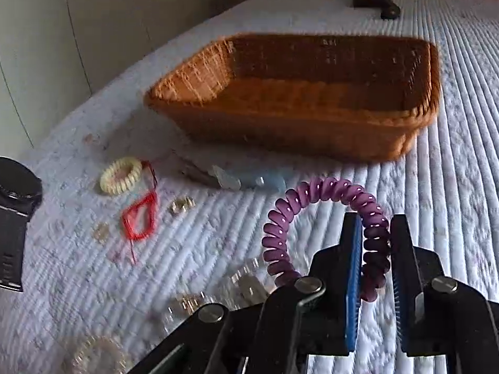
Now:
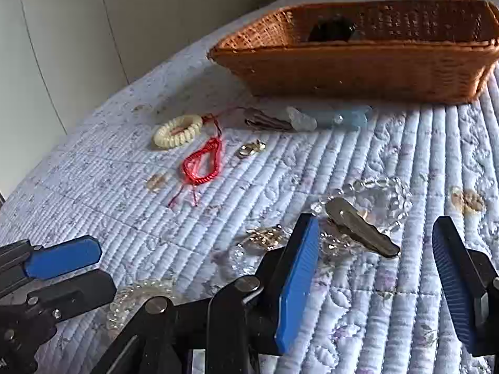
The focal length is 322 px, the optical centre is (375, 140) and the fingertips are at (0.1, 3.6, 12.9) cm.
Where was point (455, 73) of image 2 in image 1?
[375, 139]
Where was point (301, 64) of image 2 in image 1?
[226, 121]
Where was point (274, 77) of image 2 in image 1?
[204, 127]
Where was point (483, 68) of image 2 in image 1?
[403, 135]
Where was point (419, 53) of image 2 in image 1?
[335, 124]
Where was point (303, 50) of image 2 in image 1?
[228, 113]
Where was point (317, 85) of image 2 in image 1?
[247, 136]
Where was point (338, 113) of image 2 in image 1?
[261, 173]
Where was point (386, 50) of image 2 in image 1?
[305, 121]
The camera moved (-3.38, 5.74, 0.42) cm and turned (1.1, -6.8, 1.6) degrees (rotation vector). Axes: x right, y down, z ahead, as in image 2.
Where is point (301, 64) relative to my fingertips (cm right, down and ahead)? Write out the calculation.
In image 1: (226, 121)
Lens distortion: noticeable, but triangulation still works here
Corrected for the turn = (226, 121) rotated by (-1.1, 6.8, -1.6) degrees = (270, 131)
Parallax in y = 131 - 64 = 67 px
Pixels from centre = 131 - 140 = -9 px
Depth = (focal length · move down - pixels from centre · move ahead) / parallax = (322 · 5.74 - (-9) · 0.42) / 67 = (1848.28 - (-3.78)) / 67 = 1852.06 / 67 = 27.6 cm
Right of the camera ≈ -6.6 cm
Down from the camera ≈ -6.7 cm
From the fingertips = (right, down, depth) - fingertips = (-6.6, -6.7, 27.6) - (0.1, 3.6, 12.9) = (-6.7, -10.3, 14.7) cm
Would the fingertips close on that exact spot? no
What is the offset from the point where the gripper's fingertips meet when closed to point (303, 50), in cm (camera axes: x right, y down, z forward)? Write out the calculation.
In image 1: (228, 113)
Lens distortion: noticeable, but triangulation still works here
Corrected for the turn = (228, 113) rotated by (-1.1, 6.8, -1.6) degrees = (272, 124)
Parallax in y = 124 - 50 = 74 px
Pixels from centre = 124 - 140 = -16 px
Depth = (focal length · move down - pixels from centre · move ahead) / parallax = (322 · 5.74 - (-16) · 0.42) / 74 = (1848.28 - (-6.72)) / 74 = 1855 / 74 = 25.1 cm
Right of the camera ≈ -5.9 cm
Down from the camera ≈ -7.3 cm
From the fingertips = (right, down, depth) - fingertips = (-5.9, -7.3, 25.1) - (0.1, 3.6, 12.9) = (-6.0, -10.9, 12.2) cm
Would the fingertips close on that exact spot? no
